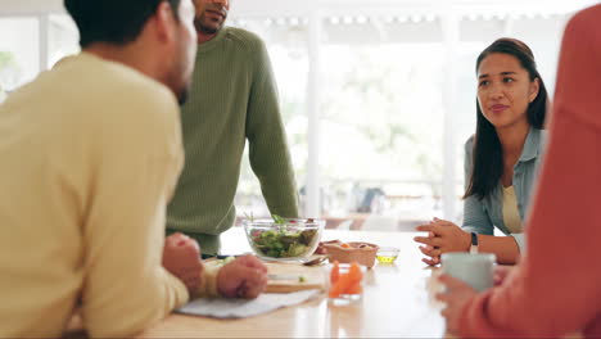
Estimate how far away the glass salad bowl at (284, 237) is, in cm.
170.9
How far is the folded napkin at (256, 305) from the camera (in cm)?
117.2
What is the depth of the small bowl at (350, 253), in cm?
170.1
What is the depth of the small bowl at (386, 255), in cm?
182.0
